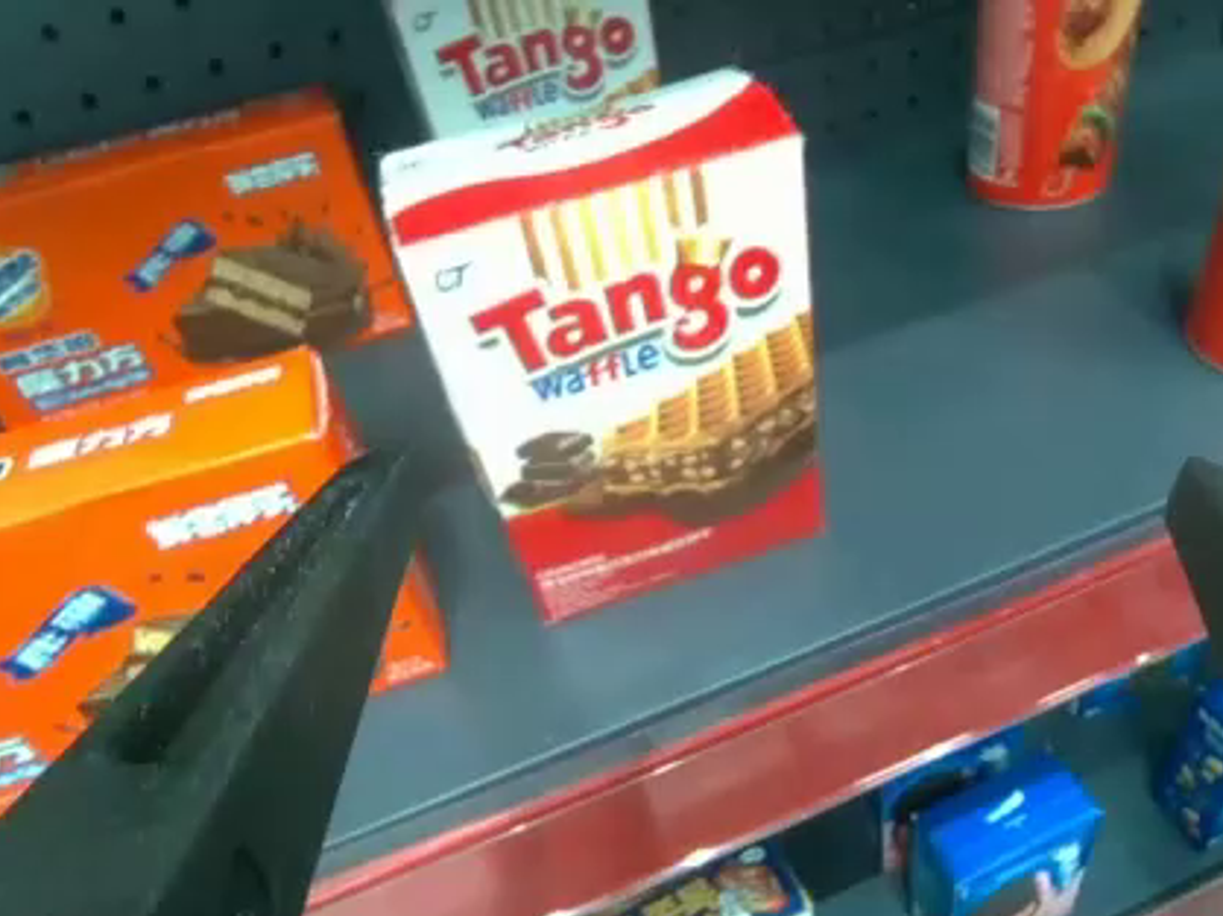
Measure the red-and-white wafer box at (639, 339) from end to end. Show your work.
Physical size ≈ 9.9 cm
Opposite edges: (446, 395), (812, 290)
Size in pixels = √((812 − 446)² + (395 − 290)²) = 381 px
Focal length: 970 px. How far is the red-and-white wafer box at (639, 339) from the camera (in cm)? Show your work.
Depth = focal length × physical size ÷ size in pixels = 970 × 9.9 ÷ 381 = 25.2 cm
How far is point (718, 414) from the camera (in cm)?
27.3
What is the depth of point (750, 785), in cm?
28.7
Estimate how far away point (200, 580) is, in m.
0.243
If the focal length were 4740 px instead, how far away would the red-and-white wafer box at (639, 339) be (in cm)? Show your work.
Depth = focal length × physical size ÷ size in pixels = 4740 × 9.9 ÷ 381 = 123.2 cm
